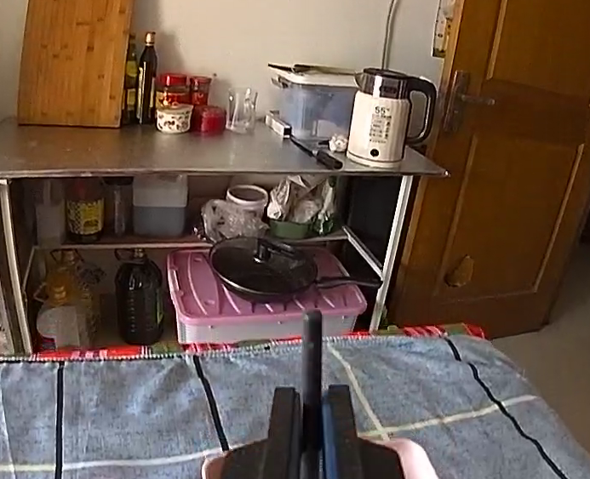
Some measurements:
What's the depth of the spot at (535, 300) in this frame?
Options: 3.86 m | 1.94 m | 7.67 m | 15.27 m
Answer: 1.94 m
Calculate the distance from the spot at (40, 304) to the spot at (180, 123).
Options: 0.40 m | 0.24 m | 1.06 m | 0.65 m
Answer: 0.65 m
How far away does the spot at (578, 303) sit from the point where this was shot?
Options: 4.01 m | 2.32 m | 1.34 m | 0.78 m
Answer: 2.32 m
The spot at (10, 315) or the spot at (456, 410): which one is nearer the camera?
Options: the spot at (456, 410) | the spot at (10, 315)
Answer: the spot at (456, 410)
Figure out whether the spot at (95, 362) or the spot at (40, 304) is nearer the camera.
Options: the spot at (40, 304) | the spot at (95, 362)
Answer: the spot at (95, 362)
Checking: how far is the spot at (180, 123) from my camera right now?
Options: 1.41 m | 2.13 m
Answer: 1.41 m
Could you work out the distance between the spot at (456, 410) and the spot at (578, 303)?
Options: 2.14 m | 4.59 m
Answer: 2.14 m
